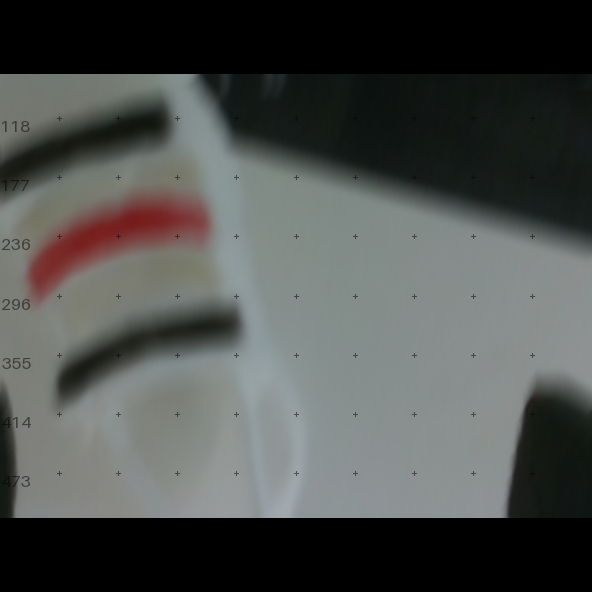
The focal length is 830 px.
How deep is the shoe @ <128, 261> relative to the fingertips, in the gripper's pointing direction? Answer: 2.4 in
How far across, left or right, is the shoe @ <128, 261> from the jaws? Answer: 1.0 in to the left
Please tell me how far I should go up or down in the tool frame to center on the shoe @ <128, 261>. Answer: 0.2 in up
